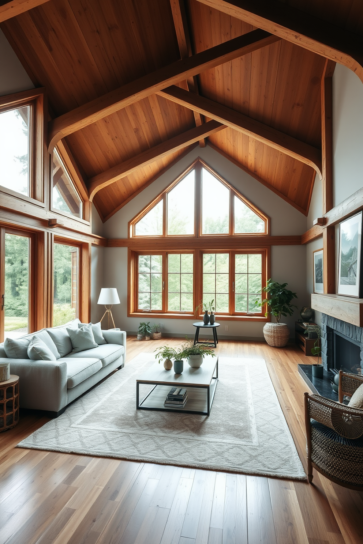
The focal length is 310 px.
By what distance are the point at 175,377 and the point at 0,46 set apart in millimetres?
4922

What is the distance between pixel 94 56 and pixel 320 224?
423cm

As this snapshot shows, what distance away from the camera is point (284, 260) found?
7.23 meters

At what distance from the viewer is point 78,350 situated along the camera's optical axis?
4.45 metres

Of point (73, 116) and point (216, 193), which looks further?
point (216, 193)

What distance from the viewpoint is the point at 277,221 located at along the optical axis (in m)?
7.21

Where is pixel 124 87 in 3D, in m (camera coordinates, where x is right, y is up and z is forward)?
(-0.87, 2.83, 4.82)

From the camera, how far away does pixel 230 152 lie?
23.8 feet

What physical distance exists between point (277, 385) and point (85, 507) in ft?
9.92

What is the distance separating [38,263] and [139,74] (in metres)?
3.45

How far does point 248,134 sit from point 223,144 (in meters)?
1.72

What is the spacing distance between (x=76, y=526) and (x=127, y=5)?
5615 mm

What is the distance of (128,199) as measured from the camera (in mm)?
7797

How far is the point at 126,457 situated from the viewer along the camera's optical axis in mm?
2564

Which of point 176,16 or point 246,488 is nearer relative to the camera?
point 246,488

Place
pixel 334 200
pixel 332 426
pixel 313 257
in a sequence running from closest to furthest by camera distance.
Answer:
pixel 332 426 < pixel 334 200 < pixel 313 257

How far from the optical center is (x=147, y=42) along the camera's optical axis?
462cm

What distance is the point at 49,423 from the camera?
3156mm

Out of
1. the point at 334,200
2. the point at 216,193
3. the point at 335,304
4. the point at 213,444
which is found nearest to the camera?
the point at 213,444

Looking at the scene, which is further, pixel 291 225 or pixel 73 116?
pixel 291 225

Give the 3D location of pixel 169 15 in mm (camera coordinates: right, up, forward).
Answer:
(-164, 3660, 4473)

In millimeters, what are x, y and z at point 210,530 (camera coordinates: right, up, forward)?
(167, -1502, 1822)

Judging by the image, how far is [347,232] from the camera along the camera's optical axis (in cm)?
385
